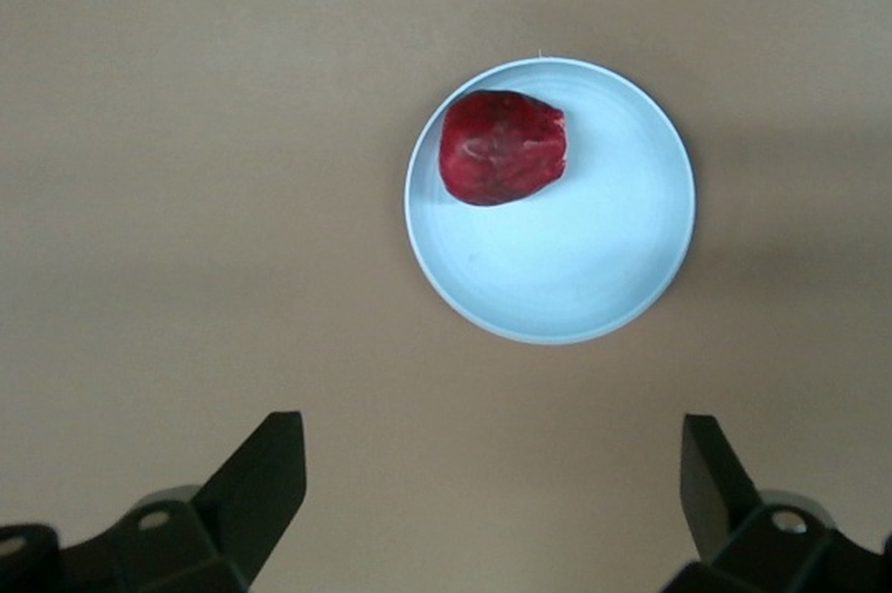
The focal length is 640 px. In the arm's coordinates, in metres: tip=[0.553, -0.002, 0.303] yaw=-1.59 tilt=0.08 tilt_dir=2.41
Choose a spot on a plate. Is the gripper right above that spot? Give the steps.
Plate: pixel (558, 266)
Going straight down, the gripper lands at: (540, 235)
Error right in the picture ≈ 0.012 m
Error up in the picture ≈ -0.023 m
Picture right, in the arm's axes = (cos(yaw), sin(yaw)) = (cos(-1.59), sin(-1.59)) = (-0.019, -1.000)
Picture up, in the arm's axes = (-sin(yaw), cos(yaw)) = (1.000, -0.019)
Move = error right × picture right + error up × picture up = 0.012 × (-0.019, -1.000) + (-0.023) × (1.000, -0.019) = (-0.023, -0.012) m
New position = tip + move = (0.553, -0.002) + (-0.023, -0.012) = (0.530, -0.014) m
Length of the move = √((-0.023)² + (-0.012)²) = 0.026 m
Lined up (within 0.02 m)? 0.026 ≥ 0.02, so no
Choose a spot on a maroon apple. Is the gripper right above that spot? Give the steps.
Maroon apple: pixel (503, 145)
Going straight down, the gripper lands at: (540, 235)
Error right in the picture ≈ -0.015 m
Error up in the picture ≈ 0.069 m
Picture right, in the arm's axes = (cos(yaw), sin(yaw)) = (cos(-1.59), sin(-1.59)) = (-0.019, -1.000)
Picture up, in the arm's axes = (-sin(yaw), cos(yaw)) = (1.000, -0.019)
Move = error right × picture right + error up × picture up = -0.015 × (-0.019, -1.000) + 0.069 × (1.000, -0.019) = (0.069, 0.014) m
New position = tip + move = (0.553, -0.002) + (0.069, 0.014) = (0.622, 0.012) m
Length of the move = √(0.069² + 0.014²) = 0.070 m
Lined up (within 0.02 m)? 0.070 ≥ 0.02, so no
